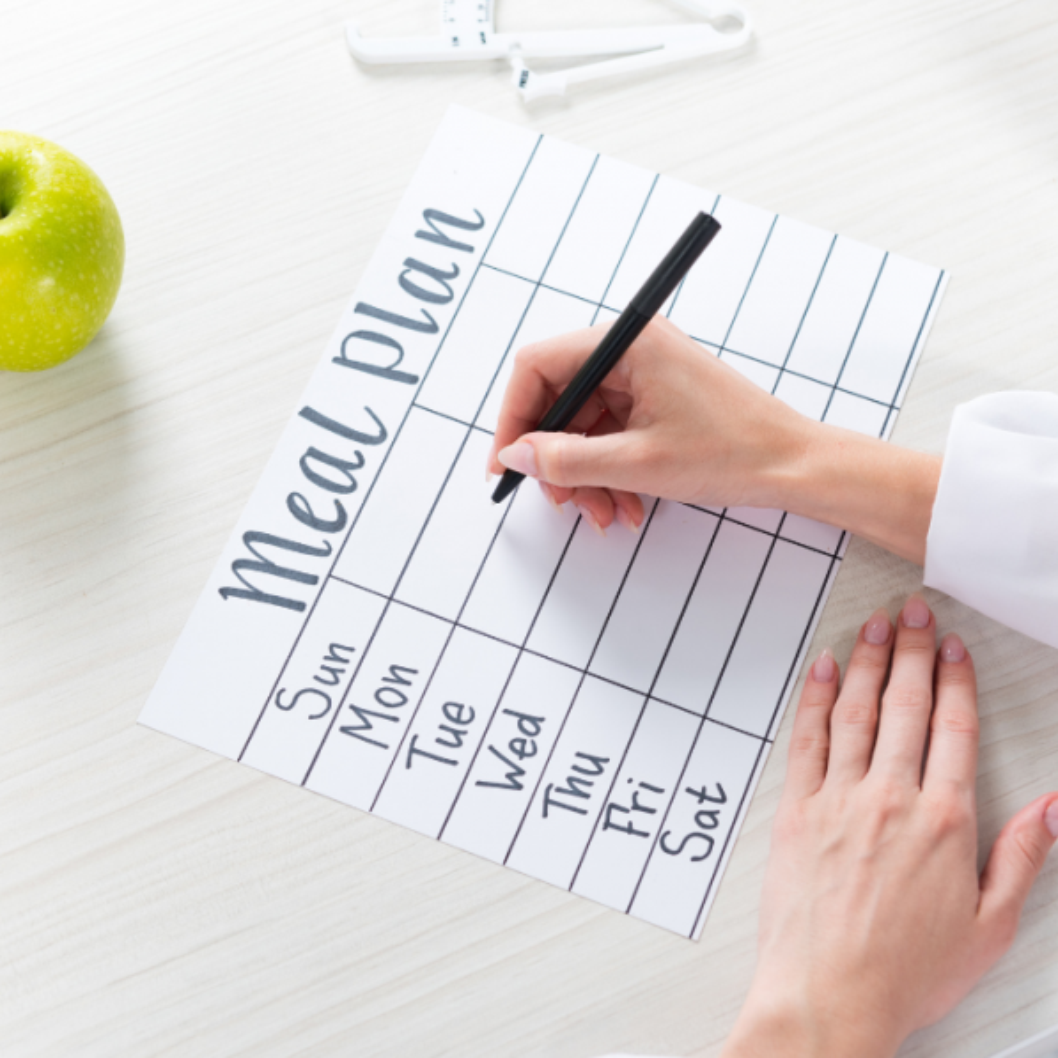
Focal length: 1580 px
Query: Camera-to-meal plan paper at pixel x=520, y=589 range? [meters] Reply in plain English.
Result: It's 0.617 metres away.
Query: Camera-to-green apple at pixel x=7, y=250 range? [meters] Reply in plain English.
Result: It's 0.587 metres away.
Query: Camera-to-spot at x=895, y=801 range? [meters] Reply in plain English.
Result: It's 0.578 metres away.
Query: Camera-to-black pen at pixel x=621, y=335 range? [meters] Reply in plain English.
Result: It's 0.591 metres away.
